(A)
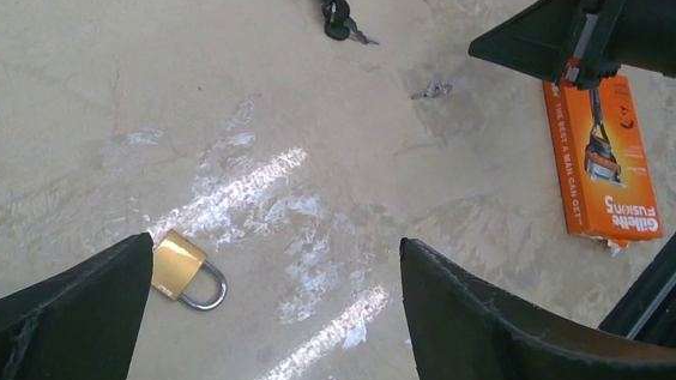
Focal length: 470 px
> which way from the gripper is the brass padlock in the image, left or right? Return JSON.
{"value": "left"}
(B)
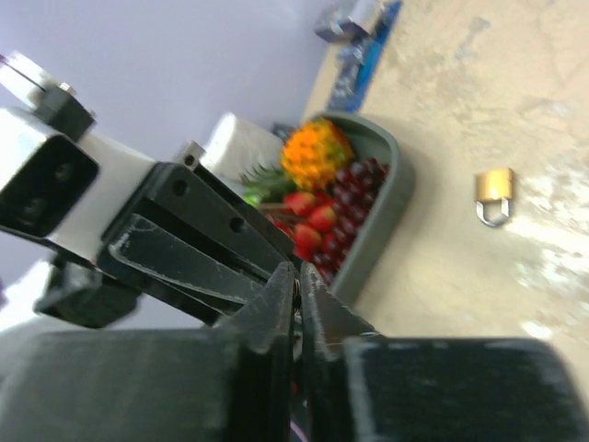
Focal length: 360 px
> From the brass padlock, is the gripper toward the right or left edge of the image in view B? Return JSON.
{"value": "left"}
